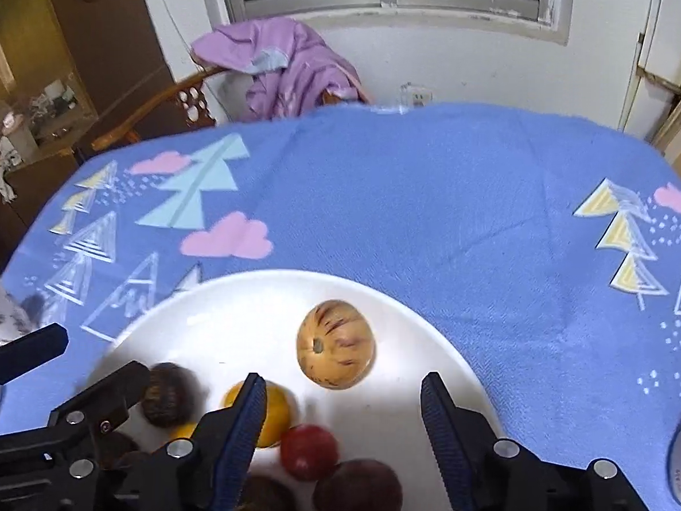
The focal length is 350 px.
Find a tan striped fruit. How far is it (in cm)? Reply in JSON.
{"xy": [336, 345], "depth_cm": 17.3}
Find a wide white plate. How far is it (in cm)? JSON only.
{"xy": [229, 313], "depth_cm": 21.3}
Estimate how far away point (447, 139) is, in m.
0.324
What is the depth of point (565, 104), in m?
0.930
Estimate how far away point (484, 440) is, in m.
0.080
